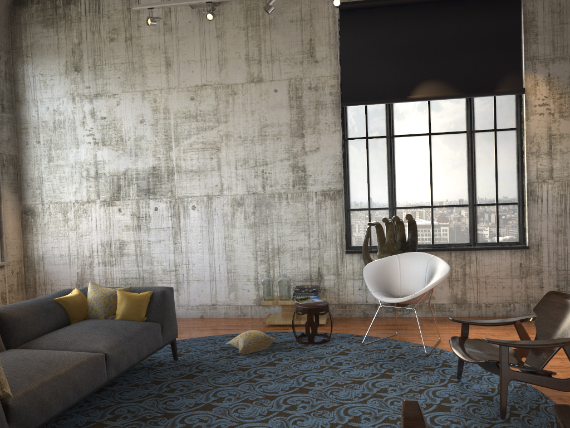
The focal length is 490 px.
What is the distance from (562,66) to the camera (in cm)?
666

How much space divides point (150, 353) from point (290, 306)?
8.66 ft

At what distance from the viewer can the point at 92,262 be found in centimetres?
781

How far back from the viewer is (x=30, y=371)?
335 centimetres

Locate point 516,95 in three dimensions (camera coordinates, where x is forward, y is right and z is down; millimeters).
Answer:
(6851, 3219, -1871)

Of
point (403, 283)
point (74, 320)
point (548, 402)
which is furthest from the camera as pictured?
point (403, 283)

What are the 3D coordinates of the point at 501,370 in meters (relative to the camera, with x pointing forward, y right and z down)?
(3.61, 1.58, 1.03)

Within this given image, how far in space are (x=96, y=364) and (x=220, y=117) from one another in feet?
14.9

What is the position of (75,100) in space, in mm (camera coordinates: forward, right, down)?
(7736, -3286, -2035)

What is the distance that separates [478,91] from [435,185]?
138cm

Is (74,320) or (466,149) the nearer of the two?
(74,320)

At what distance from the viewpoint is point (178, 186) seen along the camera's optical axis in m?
7.54

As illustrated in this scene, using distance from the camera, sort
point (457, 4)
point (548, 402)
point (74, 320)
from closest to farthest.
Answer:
point (548, 402) < point (74, 320) < point (457, 4)

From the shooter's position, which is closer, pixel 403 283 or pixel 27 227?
pixel 403 283

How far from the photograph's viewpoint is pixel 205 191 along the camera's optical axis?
7.48m

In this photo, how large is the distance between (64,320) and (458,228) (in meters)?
5.23

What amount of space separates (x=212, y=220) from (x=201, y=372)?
9.84ft

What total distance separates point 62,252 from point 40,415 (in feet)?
17.0

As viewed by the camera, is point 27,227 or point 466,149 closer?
point 466,149

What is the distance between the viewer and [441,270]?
5.44 metres

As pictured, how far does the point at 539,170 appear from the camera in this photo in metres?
6.76

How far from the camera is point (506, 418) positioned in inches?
142

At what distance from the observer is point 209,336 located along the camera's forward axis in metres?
6.40
